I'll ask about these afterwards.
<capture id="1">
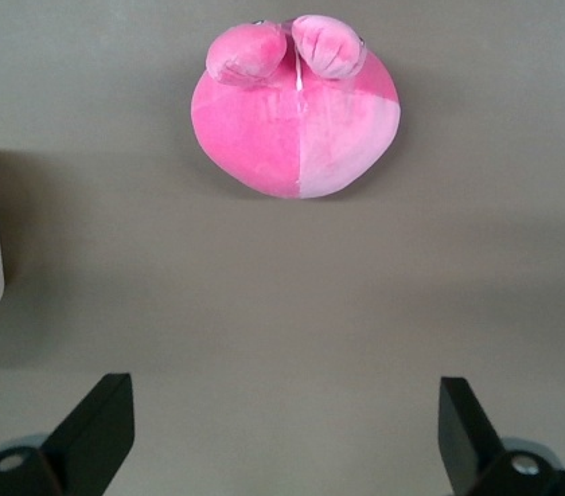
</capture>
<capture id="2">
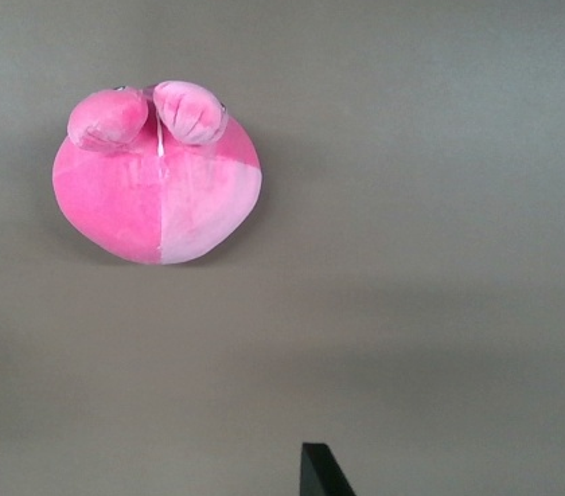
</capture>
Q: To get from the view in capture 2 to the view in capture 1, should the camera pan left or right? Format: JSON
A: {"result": "left"}
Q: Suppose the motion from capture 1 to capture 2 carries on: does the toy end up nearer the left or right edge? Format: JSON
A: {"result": "left"}
